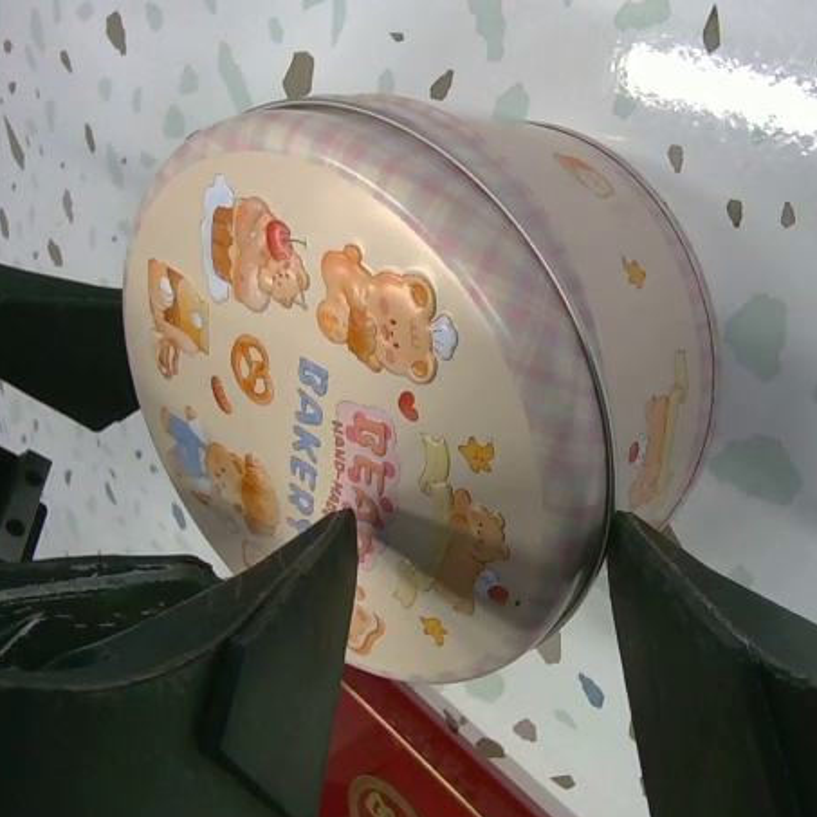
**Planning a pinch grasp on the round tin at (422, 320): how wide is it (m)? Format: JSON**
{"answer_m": 0.113}

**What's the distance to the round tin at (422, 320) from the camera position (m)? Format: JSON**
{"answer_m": 0.122}

